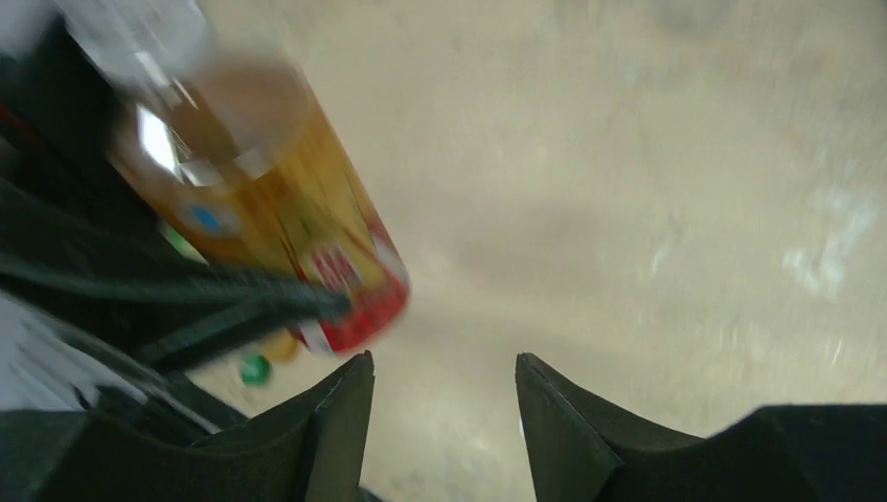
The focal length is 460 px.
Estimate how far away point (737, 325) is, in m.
0.266
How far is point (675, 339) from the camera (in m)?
0.279
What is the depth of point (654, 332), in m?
0.285
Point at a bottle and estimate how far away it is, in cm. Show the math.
Pixel: (226, 152)
Endpoints: (166, 219), (304, 81)
Apparent size = sqrt((304 - 166)**2 + (219 - 81)**2) = 195 px
True size ~ 6.3 cm
Distance from the camera = focal length * true size / apparent size = 460 * 6.3 / 195 = 14.9 cm
